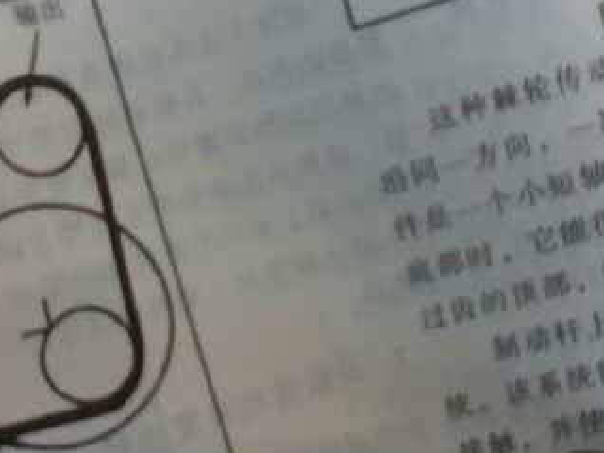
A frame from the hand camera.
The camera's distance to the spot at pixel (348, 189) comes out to 114 millimeters.
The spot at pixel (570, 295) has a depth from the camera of 119 millimeters.
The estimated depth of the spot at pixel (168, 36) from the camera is 110 millimeters.
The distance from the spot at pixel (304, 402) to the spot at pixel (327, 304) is 10 millimeters.
